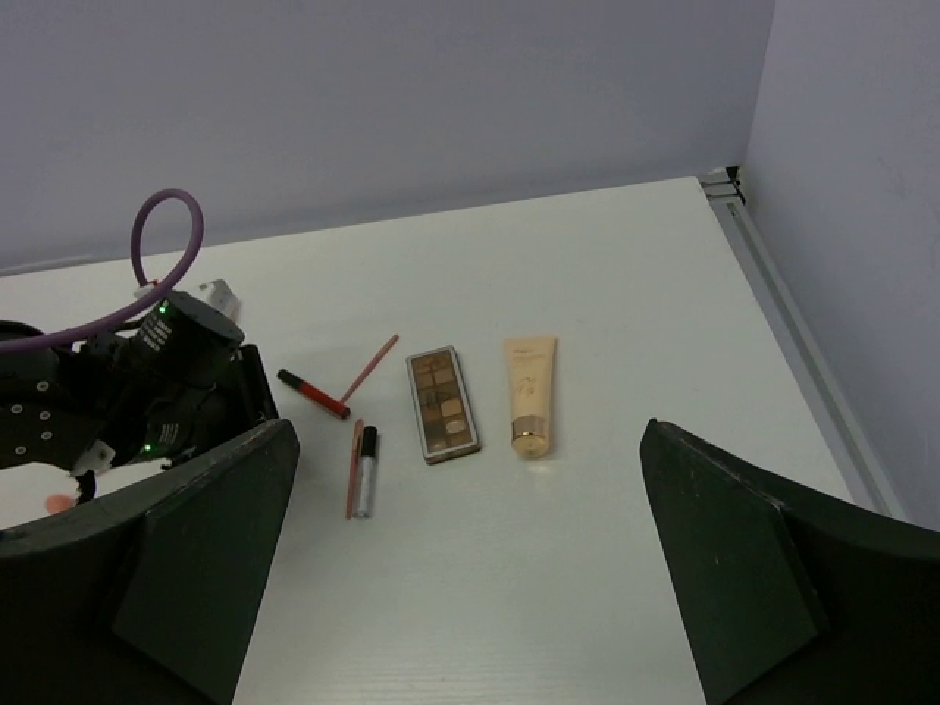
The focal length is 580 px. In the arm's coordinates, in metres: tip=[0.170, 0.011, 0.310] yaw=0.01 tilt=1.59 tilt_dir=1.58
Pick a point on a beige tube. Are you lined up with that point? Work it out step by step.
Beige tube: at (530, 356)
Spot straight below the gripper: (551, 698)
Offset right in the picture ≈ 0.007 m (as if seen from straight overhead; perspective puts the point's pixel left of the landing spot)
Offset up in the picture ≈ 0.290 m
Picture right, in the arm's axes = (cos(yaw), sin(yaw)) = (cos(0.01), sin(0.01)) = (1.000, 0.010)
Picture up, in the arm's axes = (-sin(yaw), cos(yaw)) = (-0.010, 1.000)
Move = offset right × picture right + offset up × picture up = 0.007 × (1.000, 0.010) + 0.290 × (-0.010, 1.000) = (0.004, 0.290) m
New position = tip + move = (0.170, 0.011) + (0.004, 0.290) = (0.174, 0.301) m
Length of the move = √(0.004² + 0.290²) = 0.290 m
Lined up (within 0.02 m)? 0.290 ≥ 0.02, so no
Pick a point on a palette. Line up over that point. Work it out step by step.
Palette: at (438, 392)
Spot straight below the gripper: (551, 698)
Offset right in the picture ≈ -0.085 m
Offset up in the picture ≈ 0.264 m
Picture right, in the arm's axes = (cos(yaw), sin(yaw)) = (cos(0.01), sin(0.01)) = (1.000, 0.010)
Picture up, in the arm's axes = (-sin(yaw), cos(yaw)) = (-0.010, 1.000)
Move = offset right × picture right + offset up × picture up = -0.085 × (1.000, 0.010) + 0.264 × (-0.010, 1.000) = (-0.088, 0.263) m
New position = tip + move = (0.170, 0.011) + (-0.088, 0.263) = (0.082, 0.274) m
Length of the move = √((-0.088)² + 0.263²) = 0.277 m
Already lined up (within 0.02 m)? 0.277 ≥ 0.02, so no
